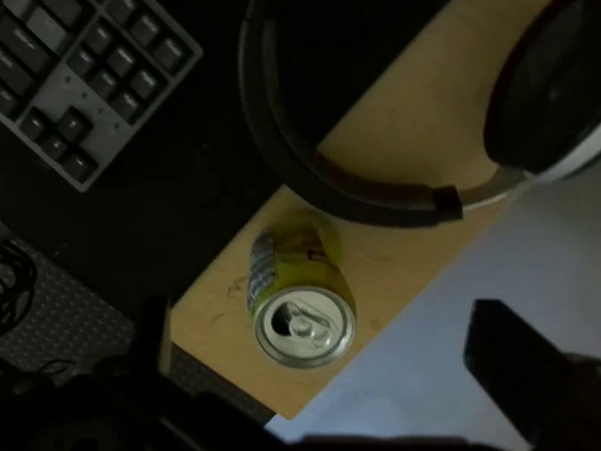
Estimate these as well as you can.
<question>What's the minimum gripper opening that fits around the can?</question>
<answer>5.5 cm</answer>
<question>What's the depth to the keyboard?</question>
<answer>35.8 cm</answer>
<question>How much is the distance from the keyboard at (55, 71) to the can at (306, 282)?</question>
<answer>21.4 cm</answer>
